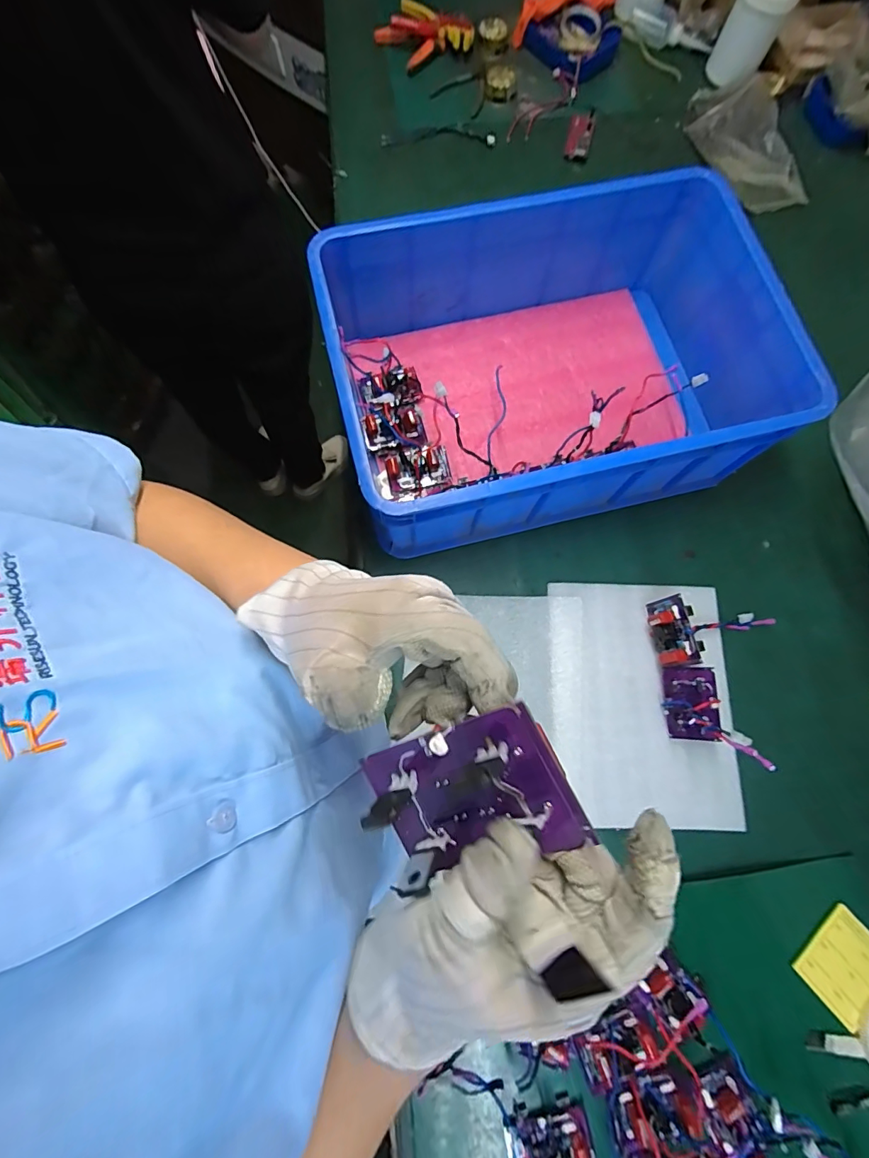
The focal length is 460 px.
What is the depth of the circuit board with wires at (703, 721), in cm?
59.6
